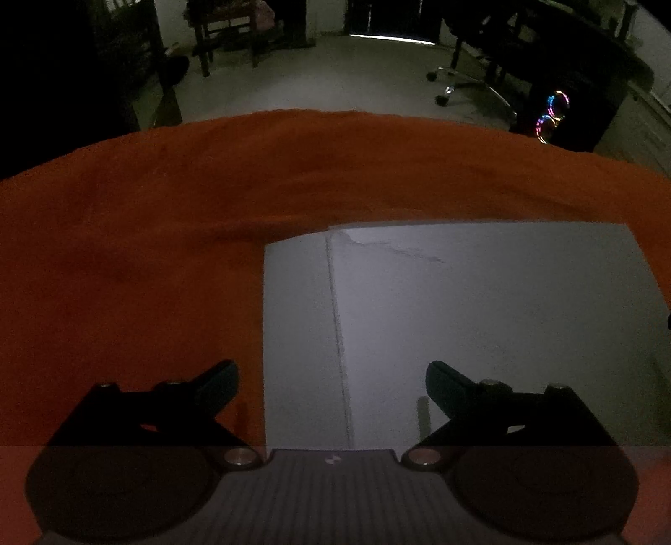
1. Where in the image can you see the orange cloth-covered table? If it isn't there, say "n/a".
(147, 235)
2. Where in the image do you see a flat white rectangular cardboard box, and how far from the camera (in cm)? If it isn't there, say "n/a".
(482, 319), 19.1 cm
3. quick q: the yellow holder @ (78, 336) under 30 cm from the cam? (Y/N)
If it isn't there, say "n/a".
n/a
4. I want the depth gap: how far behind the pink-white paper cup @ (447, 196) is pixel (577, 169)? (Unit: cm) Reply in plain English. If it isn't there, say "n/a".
n/a
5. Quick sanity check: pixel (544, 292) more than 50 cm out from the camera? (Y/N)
N
